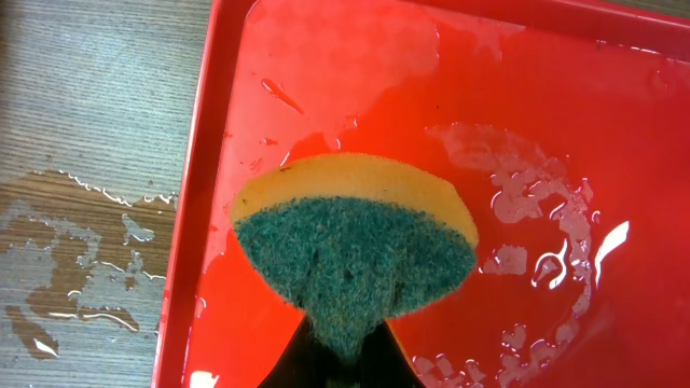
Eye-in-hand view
> Along the viewing direction, how far away is the spot at pixel x=602, y=217? (in inches)
8.3
> Along the viewing direction, how far away is the spot at pixel x=32, y=71? (in inches)
7.8
> Along the viewing direction, how far away is the spot at pixel x=113, y=317? (in inches)
8.1
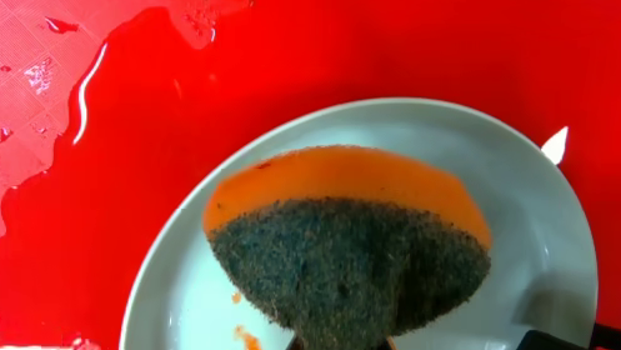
> Along the viewing direction, how far away is the spot at pixel x=96, y=276? (in inches)
5.6
> Along the viewing direction, how far away is the spot at pixel x=566, y=231? (in inches)
6.4
> Along the viewing direction, how far away is the spot at pixel x=29, y=94? (in inches)
5.1
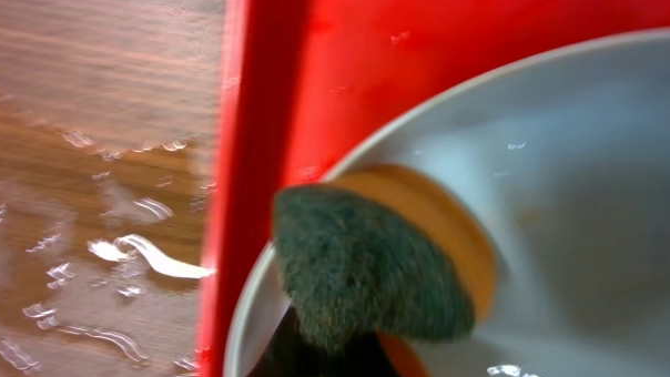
> Along the viewing direction, how far away is the spot at pixel x=357, y=333? (in inches)
2.9
> Along the viewing direction, how far away is the spot at pixel x=617, y=296? (in inches)
3.8
> Along the viewing direction, how far away is the spot at pixel x=483, y=139? (in inches)
3.6
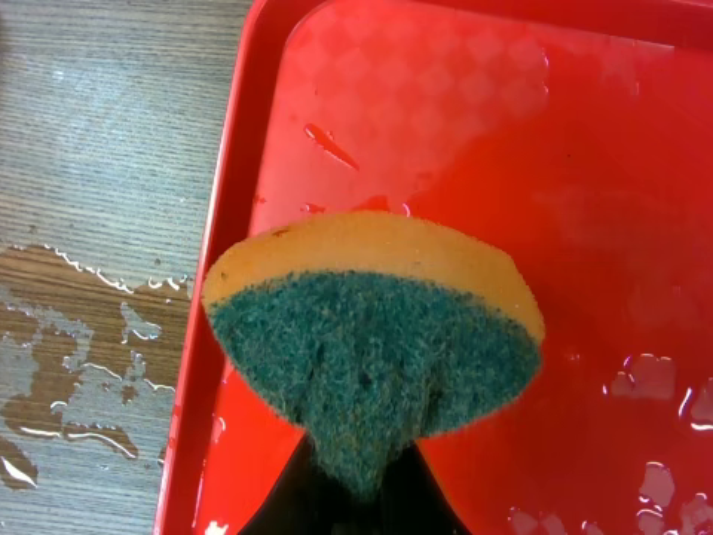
> Along the viewing direction, how far away is the spot at pixel x=425, y=48? (in inches)
8.0
> Along the viewing direction, how far away is the spot at pixel x=464, y=21? (in inches)
8.0
> Along the viewing direction, how far away is the spot at pixel x=370, y=381? (in inches)
2.8
